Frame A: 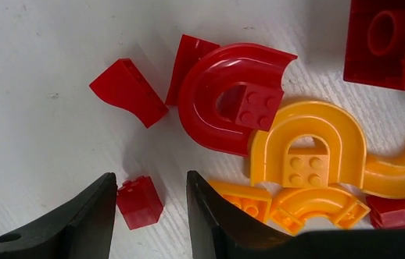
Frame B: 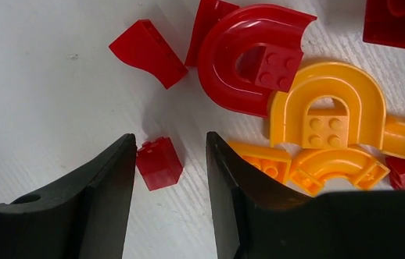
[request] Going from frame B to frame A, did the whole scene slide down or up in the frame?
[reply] down
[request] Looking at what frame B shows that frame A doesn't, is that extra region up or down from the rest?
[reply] down
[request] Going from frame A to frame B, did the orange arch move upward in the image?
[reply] yes
